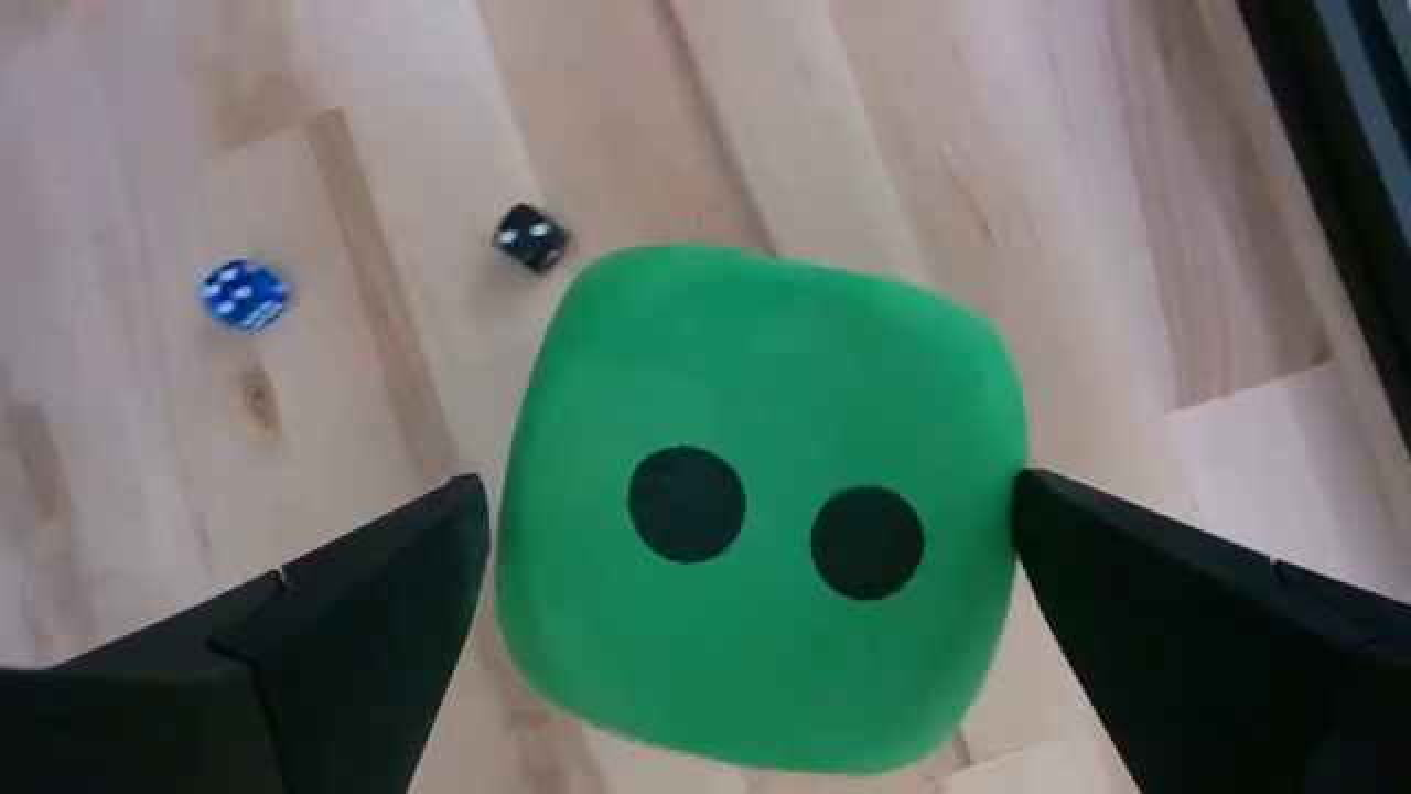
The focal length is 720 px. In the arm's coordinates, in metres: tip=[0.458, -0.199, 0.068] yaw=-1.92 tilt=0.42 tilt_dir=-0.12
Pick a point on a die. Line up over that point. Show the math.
Die: at (759, 530)
Where the gripper would land: (772, 517)
Error right in the picture ≈ -0.002 m
Error up in the picture ≈ -0.001 m
Picture right, in the arm's axes = (cos(yaw), sin(yaw)) = (cos(-1.92), sin(-1.92)) = (-0.342, -0.940)
Picture up, in the arm's axes = (-sin(yaw), cos(yaw)) = (0.940, -0.342)
Move = error right × picture right + error up × picture up = -0.002 × (-0.342, -0.940) + (-0.001) × (0.940, -0.342) = (0.000, 0.002) m
Target = tip + move = (0.458, -0.199) + (0.000, 0.002) = (0.458, -0.197) m
Length of the move = √(0.000² + 0.002²) = 0.002 m
Lined up before moving (within 0.02 m)? 0.002 < 0.02, so yes
